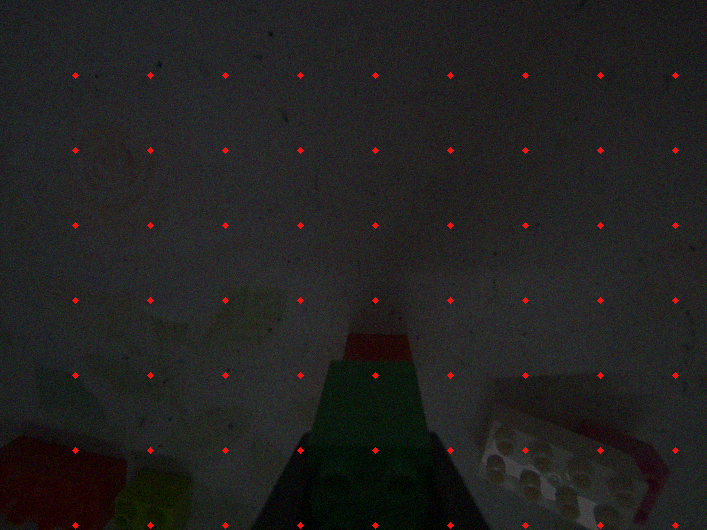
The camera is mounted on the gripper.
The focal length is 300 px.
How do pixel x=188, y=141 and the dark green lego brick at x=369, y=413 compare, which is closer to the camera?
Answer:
The dark green lego brick at x=369, y=413
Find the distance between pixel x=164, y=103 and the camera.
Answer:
145 mm
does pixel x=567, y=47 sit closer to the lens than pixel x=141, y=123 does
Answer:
Yes
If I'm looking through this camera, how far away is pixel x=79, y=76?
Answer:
146 mm
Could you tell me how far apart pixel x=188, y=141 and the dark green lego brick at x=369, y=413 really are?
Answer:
140 mm
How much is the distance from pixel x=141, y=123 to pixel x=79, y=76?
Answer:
31 mm
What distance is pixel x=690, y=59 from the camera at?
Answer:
123 mm
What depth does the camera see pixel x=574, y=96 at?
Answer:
129 mm
